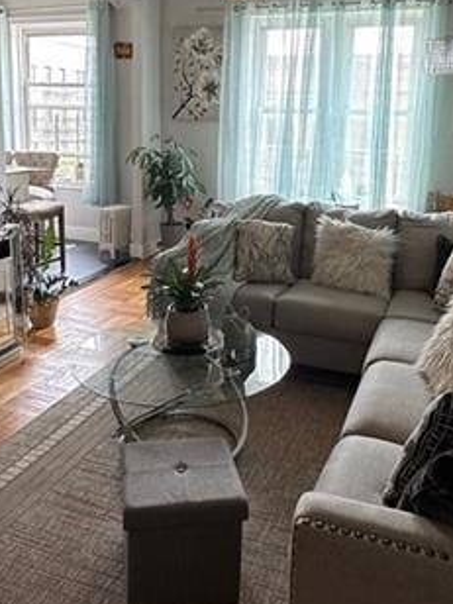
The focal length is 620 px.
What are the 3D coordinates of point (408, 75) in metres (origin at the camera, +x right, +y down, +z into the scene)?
(1.48, -1.86, 4.88)

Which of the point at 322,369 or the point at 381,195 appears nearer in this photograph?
the point at 322,369

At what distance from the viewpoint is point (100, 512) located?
7.80 feet

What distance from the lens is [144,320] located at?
431 cm

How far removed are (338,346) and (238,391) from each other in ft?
3.45

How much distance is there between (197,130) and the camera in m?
5.75

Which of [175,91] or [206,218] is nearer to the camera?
[206,218]

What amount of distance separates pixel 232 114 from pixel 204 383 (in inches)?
139

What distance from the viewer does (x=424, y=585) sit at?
1.35 m

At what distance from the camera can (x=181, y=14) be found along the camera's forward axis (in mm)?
5509

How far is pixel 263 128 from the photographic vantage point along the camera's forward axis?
5400 mm

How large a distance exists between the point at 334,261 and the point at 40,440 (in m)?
1.81

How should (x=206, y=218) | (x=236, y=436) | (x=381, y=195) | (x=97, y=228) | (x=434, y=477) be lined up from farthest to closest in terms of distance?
(x=97, y=228)
(x=381, y=195)
(x=206, y=218)
(x=236, y=436)
(x=434, y=477)

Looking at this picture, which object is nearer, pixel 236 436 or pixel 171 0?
pixel 236 436

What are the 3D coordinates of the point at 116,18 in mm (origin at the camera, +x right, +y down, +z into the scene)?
(-1031, -2684, 5551)

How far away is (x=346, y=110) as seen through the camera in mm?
5123

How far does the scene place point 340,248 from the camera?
11.7 feet

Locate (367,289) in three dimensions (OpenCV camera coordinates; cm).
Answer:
(78, -10, 349)

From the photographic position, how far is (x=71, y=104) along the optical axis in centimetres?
636

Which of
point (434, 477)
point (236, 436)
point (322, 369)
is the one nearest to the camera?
point (434, 477)

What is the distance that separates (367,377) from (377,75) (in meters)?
3.30

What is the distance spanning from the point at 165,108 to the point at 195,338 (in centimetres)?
376

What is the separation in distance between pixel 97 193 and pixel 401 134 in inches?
114
